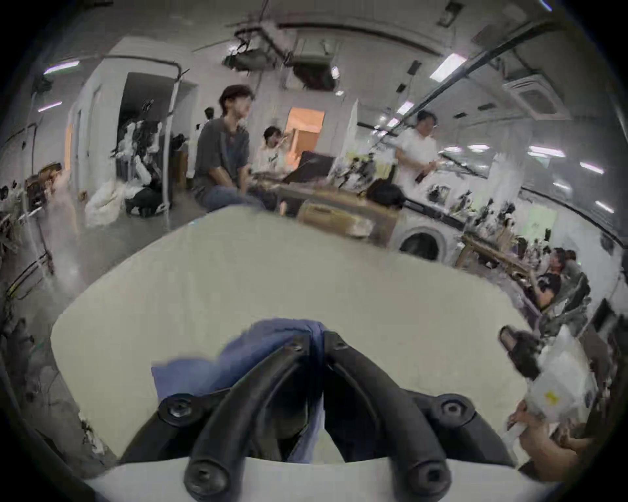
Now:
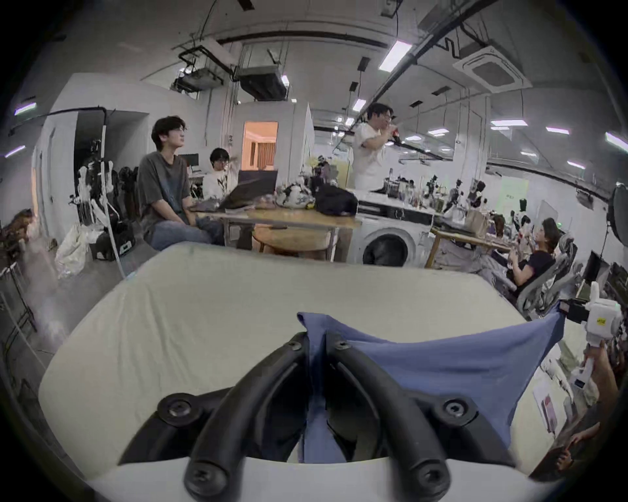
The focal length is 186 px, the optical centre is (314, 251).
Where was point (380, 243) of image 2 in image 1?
[413, 242]
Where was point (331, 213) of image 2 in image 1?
[381, 203]
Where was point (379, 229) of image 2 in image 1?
[419, 226]
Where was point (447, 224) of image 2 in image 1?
[477, 235]
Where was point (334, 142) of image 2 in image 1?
[372, 140]
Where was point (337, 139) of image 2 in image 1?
[376, 137]
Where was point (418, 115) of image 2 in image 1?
[460, 127]
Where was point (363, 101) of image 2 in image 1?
[409, 105]
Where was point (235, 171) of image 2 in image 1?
[284, 151]
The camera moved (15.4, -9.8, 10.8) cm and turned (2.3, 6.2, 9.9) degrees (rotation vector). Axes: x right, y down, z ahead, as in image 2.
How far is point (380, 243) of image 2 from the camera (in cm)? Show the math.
In image 1: (413, 242)
Lens distortion: too large to triangulate
Estimated depth: about 124.7 cm
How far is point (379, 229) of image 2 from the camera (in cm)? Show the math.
In image 1: (419, 226)
Lens distortion: too large to triangulate
Estimated depth: about 117.3 cm
